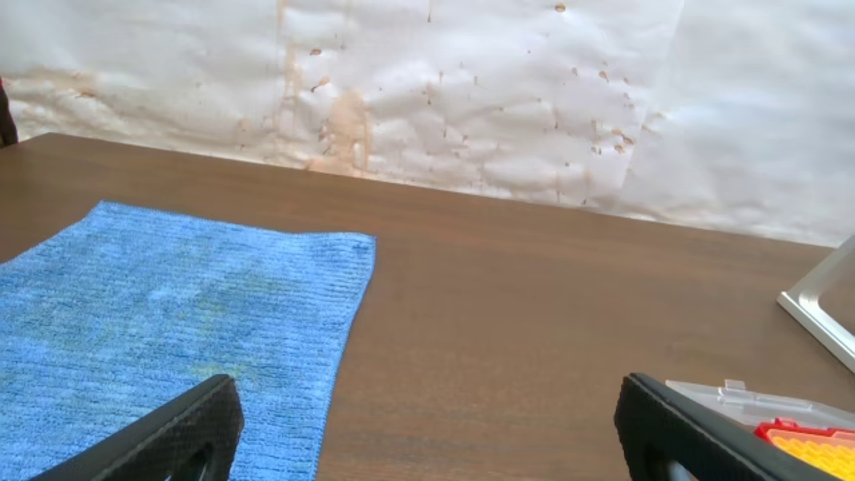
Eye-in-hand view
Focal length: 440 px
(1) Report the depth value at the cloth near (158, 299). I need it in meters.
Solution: 0.339 metres
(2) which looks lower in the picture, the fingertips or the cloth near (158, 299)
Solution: the fingertips
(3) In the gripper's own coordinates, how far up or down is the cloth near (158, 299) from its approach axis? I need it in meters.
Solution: down by 0.118 metres
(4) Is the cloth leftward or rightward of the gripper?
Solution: left
